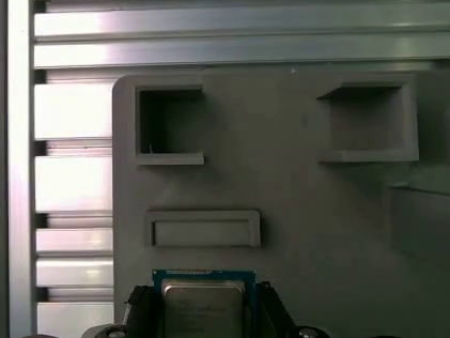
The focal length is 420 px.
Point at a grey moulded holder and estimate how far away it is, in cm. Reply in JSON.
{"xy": [370, 113], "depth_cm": 21.1}
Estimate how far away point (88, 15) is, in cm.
23.7
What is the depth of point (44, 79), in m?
0.238
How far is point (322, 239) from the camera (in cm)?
21.9
